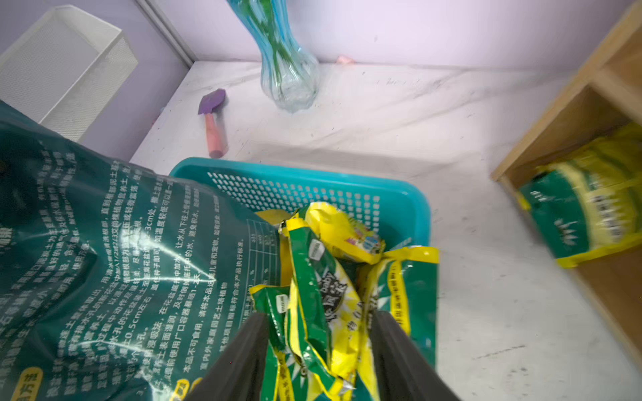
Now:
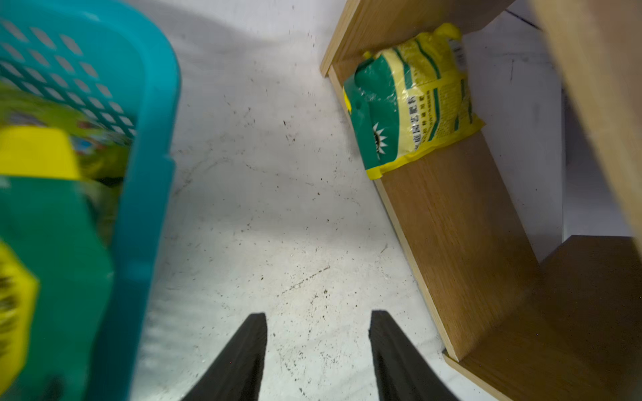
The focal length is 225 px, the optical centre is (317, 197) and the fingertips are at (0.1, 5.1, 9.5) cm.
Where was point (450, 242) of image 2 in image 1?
out of view
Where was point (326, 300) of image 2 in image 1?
[526, 378]
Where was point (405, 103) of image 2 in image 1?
[591, 201]
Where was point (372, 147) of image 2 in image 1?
[558, 239]
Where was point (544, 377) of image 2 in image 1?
out of view
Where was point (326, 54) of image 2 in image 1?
[498, 167]
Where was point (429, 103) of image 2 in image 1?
[624, 200]
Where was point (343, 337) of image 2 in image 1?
out of view
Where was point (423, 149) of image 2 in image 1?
[627, 241]
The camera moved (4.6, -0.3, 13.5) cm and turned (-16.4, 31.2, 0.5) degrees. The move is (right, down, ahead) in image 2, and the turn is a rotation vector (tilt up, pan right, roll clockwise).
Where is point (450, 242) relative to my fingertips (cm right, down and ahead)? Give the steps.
Same point in image 1: out of view, so can't triangulate
Estimated depth ≈ 23.9 cm
Right of the camera ≈ 14.2 cm
Down from the camera ≈ 4.5 cm
From the fingertips = (right, down, depth) - fingertips = (14.2, 4.5, 23.9) - (0.1, 5.1, 9.5) = (14.1, -0.6, 14.4) cm
Would the fingertips close on that exact spot? no
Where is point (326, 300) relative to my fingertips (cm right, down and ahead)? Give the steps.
Same point in image 1: (526, 378)
Lens distortion: small, but non-square pixels can throw off triangulation
Estimated depth ≈ 21.5 cm
Right of the camera ≈ 0.9 cm
Down from the camera ≈ 9.2 cm
From the fingertips = (right, down, depth) - fingertips = (0.9, 9.2, 21.5) - (0.1, 5.1, 9.5) = (0.8, 4.1, 12.0) cm
Would the fingertips close on that exact spot? no
